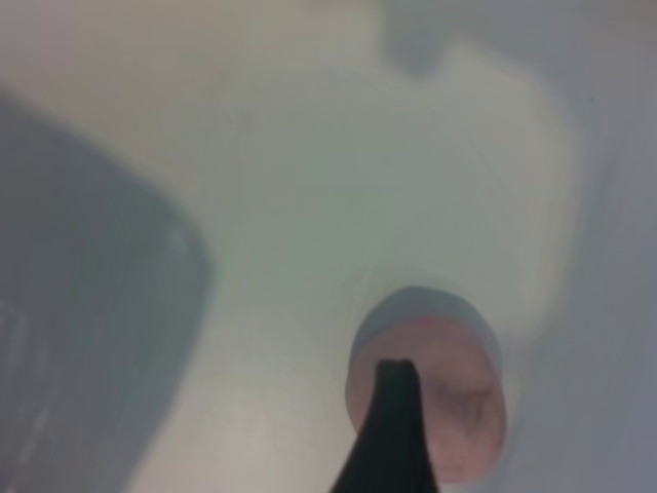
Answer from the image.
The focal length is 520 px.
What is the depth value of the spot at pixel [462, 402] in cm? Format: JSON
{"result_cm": 21.6}
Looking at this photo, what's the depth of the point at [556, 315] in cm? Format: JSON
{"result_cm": 24.1}
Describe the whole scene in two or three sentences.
A blurry close view shows a rounded pinkish object with a grey shadow or rim along its top, on a pale surface. A dark, narrow shape reaches in from the bottom edge in front of it. A large grey area with a curved edge fills the left side, and soft bluish-grey shading runs down the right.
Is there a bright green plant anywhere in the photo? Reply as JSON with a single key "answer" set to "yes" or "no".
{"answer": "no"}
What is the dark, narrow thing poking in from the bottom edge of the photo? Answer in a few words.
Probably a gripper finger
